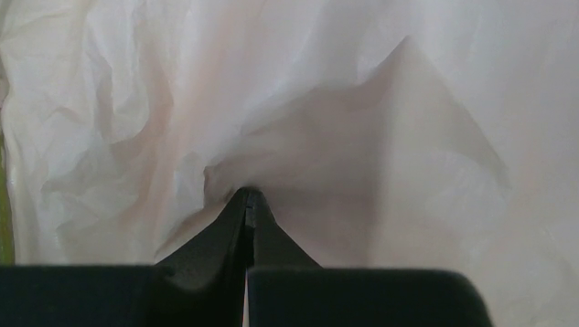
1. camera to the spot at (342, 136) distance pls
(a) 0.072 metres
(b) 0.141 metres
b
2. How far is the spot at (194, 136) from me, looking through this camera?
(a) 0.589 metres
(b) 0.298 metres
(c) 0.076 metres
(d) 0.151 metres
d
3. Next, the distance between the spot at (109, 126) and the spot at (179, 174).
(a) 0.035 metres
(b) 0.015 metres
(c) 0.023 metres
a
